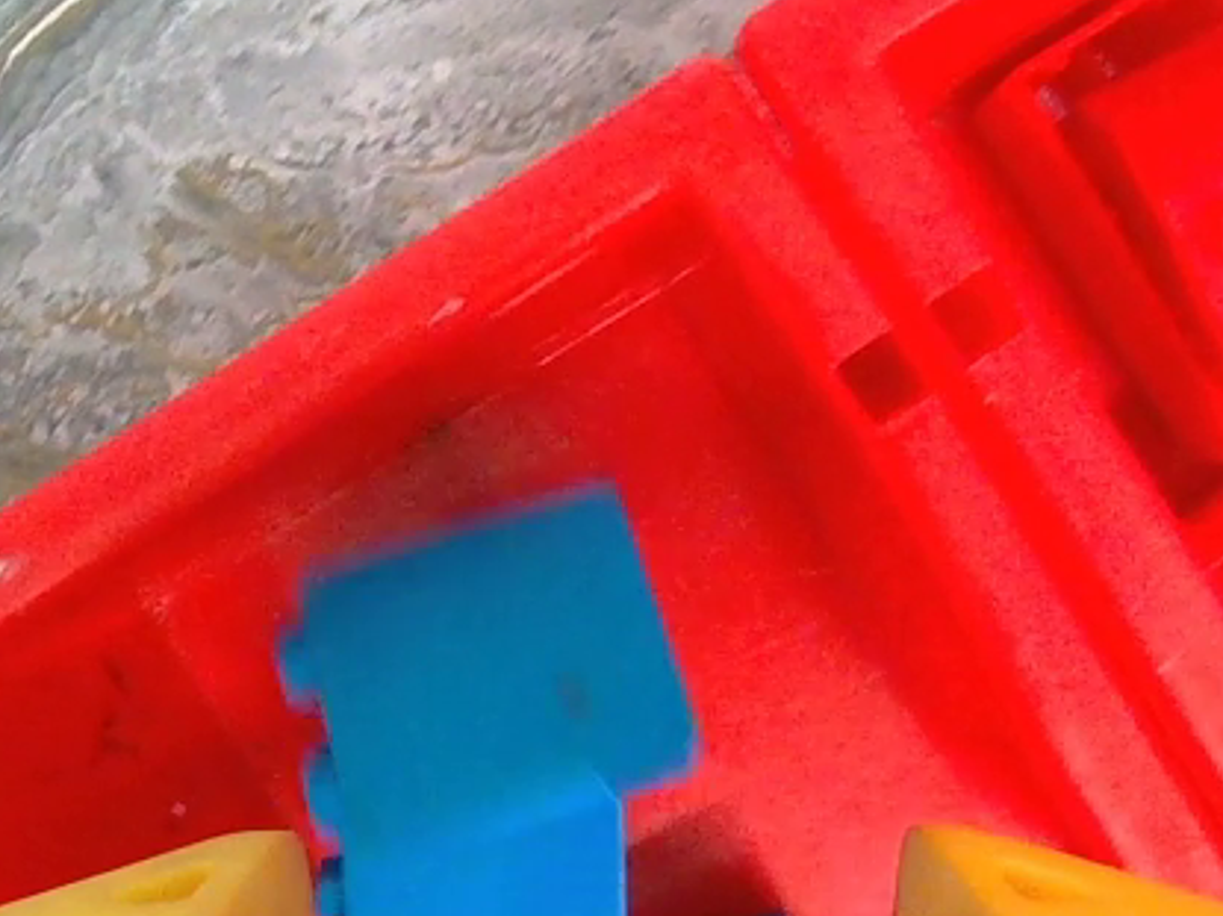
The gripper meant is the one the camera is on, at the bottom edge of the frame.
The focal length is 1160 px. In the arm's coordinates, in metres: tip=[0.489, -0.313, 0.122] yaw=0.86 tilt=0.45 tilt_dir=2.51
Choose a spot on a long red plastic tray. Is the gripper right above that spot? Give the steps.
Long red plastic tray: pixel (806, 139)
Going straight down, the gripper lands at: (614, 734)
Offset right in the picture ≈ 0.018 m
Offset up in the picture ≈ 0.065 m
Picture right, in the arm's axes = (cos(yaw), sin(yaw)) = (cos(0.86), sin(0.86)) = (0.652, 0.758)
Picture up, in the arm's axes = (-sin(yaw), cos(yaw)) = (-0.758, 0.652)
Move = offset right × picture right + offset up × picture up = 0.018 × (0.652, 0.758) + 0.065 × (-0.758, 0.652) = (-0.038, 0.056) m
New position = tip + move = (0.489, -0.313) + (-0.038, 0.056) = (0.451, -0.257) m
Distance to move = √((-0.038)² + 0.056²) = 0.068 m
Lined up (within 0.02 m)? 0.068 ≥ 0.02, so no
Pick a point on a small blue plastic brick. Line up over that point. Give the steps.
Small blue plastic brick: pixel (484, 758)
Going straight down, the gripper lands at: (614, 734)
Offset right in the picture ≈ -0.017 m
Offset up in the picture ≈ -0.003 m
Picture right, in the arm's axes = (cos(yaw), sin(yaw)) = (cos(0.86), sin(0.86)) = (0.652, 0.758)
Picture up, in the arm's axes = (-sin(yaw), cos(yaw)) = (-0.758, 0.652)
Move = offset right × picture right + offset up × picture up = -0.017 × (0.652, 0.758) + (-0.003) × (-0.758, 0.652) = (-0.009, -0.015) m
New position = tip + move = (0.489, -0.313) + (-0.009, -0.015) = (0.480, -0.328) m
Distance to move = √((-0.009)² + (-0.015)²) = 0.017 m
Lined up before the move (within 0.02 m)? 0.017 < 0.02, so yes
